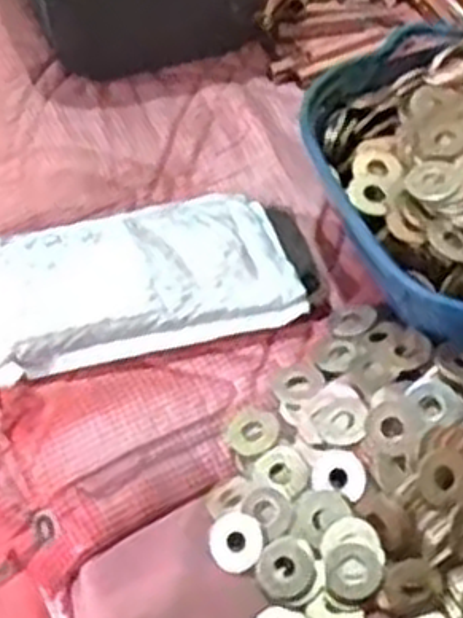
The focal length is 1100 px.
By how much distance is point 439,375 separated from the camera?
50.7cm

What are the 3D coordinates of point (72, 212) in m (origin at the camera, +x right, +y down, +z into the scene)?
(-0.089, -0.054, 0.612)

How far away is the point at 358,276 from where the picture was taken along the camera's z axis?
0.58 m

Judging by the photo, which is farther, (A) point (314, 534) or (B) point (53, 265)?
(B) point (53, 265)

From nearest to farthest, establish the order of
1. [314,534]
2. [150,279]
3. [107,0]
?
1. [314,534]
2. [150,279]
3. [107,0]

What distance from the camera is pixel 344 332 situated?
55.9cm

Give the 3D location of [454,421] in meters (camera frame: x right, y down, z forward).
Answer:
(0.098, 0.049, 0.494)

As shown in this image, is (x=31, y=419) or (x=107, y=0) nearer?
(x=31, y=419)

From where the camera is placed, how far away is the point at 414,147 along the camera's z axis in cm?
54.8

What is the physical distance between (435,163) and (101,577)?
0.25 m

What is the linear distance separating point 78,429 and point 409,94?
0.24 m

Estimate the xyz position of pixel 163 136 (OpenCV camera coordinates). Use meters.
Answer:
(-0.040, -0.101, 0.636)

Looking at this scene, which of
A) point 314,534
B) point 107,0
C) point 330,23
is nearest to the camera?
point 314,534

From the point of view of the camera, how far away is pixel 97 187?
2.036 ft

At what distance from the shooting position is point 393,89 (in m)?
0.59

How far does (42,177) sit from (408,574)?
12.02 inches

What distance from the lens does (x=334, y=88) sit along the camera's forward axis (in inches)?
22.97

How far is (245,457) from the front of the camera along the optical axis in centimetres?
52.0

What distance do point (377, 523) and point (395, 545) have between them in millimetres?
12

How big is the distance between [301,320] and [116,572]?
156 millimetres

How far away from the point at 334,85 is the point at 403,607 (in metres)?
0.27

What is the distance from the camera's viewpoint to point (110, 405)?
1.739ft
